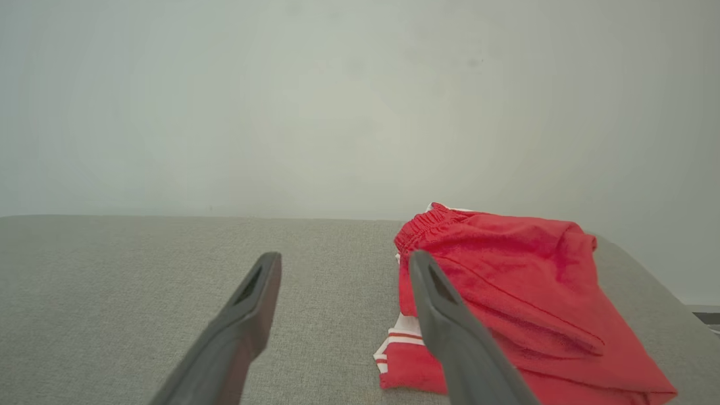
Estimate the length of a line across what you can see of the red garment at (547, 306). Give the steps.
Physical size ≈ 20.9 cm
Edges: (412, 219), (674, 387)
Apparent size = √((674 - 412)² + (387 - 219)²) = 311 px
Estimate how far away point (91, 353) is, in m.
0.26
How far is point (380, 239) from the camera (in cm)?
40.4
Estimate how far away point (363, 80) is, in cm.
50.9
